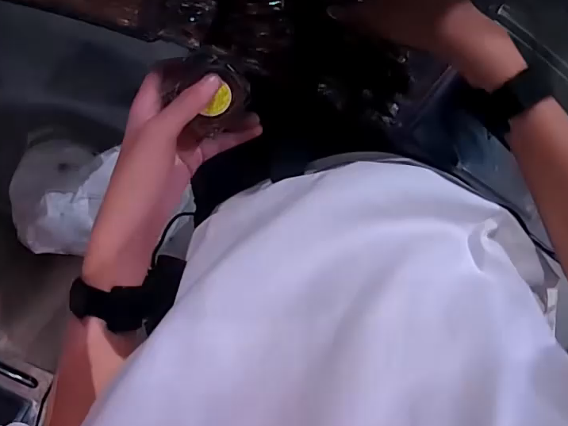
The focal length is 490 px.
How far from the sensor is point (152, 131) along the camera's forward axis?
0.332 m

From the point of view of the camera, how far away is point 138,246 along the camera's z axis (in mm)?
351

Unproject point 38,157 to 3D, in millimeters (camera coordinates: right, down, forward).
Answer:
(-650, -182, 1207)

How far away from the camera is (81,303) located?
34.0cm

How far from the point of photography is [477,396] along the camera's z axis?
0.208 metres

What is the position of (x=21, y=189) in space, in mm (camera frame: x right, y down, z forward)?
(-679, -97, 1160)

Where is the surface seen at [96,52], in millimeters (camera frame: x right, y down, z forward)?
(-533, -508, 1337)

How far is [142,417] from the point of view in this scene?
0.699 feet

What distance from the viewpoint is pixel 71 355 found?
13.16 inches

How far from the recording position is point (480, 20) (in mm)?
324

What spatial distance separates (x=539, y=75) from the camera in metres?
0.670

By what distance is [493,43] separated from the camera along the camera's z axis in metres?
0.317
